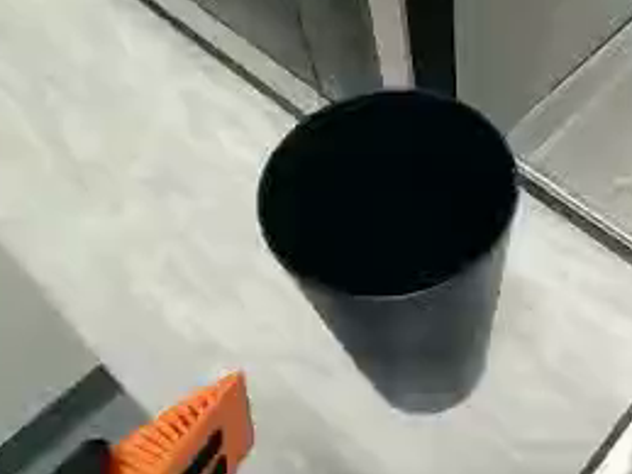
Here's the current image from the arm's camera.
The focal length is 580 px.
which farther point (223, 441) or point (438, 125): Point (438, 125).
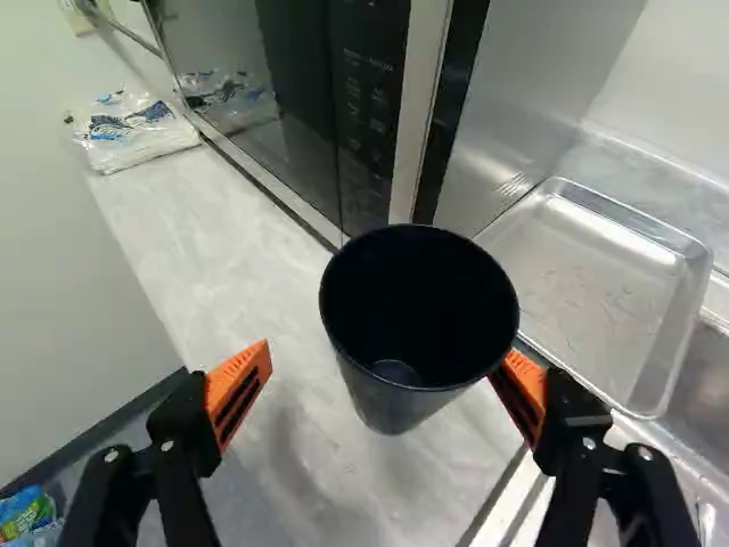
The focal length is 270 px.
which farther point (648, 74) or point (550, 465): Point (648, 74).
